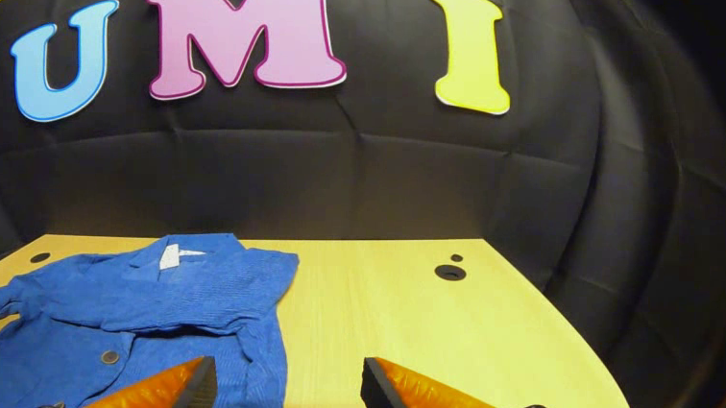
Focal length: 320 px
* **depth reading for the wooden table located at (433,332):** 32.9 cm
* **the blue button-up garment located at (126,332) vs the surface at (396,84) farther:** the surface at (396,84)
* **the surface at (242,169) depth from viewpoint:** 51.0 cm
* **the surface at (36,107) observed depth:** 33.9 cm
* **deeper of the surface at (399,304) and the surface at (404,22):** the surface at (404,22)
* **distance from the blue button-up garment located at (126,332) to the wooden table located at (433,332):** 35.8 cm
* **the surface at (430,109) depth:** 51.3 cm
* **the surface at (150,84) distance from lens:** 41.2 cm
